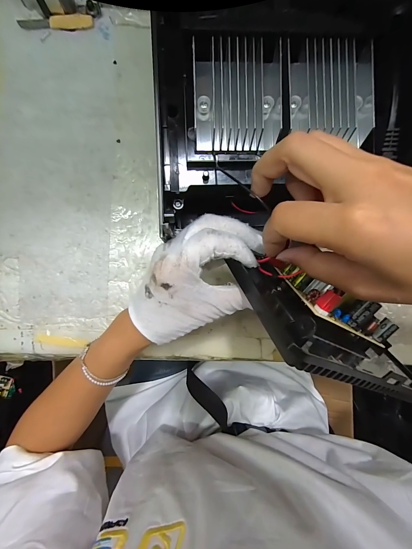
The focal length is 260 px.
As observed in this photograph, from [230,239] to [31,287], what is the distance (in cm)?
25.1

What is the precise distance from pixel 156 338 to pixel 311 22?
0.888 ft

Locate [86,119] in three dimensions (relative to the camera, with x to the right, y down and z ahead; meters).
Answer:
(-0.140, -0.181, 0.308)

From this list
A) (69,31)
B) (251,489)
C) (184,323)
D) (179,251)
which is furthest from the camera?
(69,31)

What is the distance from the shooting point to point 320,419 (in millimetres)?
441

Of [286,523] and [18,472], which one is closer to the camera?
[286,523]

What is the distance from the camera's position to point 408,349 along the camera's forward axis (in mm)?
323

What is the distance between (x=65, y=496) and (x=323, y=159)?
1.116 ft

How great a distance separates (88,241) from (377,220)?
0.29 meters

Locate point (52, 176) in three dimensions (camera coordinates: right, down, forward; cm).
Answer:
(-18.0, -11.5, 30.8)

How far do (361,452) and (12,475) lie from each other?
0.36 metres

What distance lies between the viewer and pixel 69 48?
30.5 cm

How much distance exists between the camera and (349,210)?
4.72 inches

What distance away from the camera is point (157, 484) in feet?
0.79

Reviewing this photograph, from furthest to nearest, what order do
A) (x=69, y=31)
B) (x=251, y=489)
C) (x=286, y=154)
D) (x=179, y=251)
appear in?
1. (x=69, y=31)
2. (x=251, y=489)
3. (x=179, y=251)
4. (x=286, y=154)

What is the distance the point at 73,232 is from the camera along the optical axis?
1.006 feet

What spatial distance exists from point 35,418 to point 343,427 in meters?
0.61

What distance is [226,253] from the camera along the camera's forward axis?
0.624 ft

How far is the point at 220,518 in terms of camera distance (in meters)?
0.21

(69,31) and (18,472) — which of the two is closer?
(18,472)

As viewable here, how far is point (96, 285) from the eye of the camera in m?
0.31

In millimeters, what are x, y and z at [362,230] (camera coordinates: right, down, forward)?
(71, -20, 119)

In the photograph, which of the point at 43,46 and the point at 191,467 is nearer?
the point at 191,467
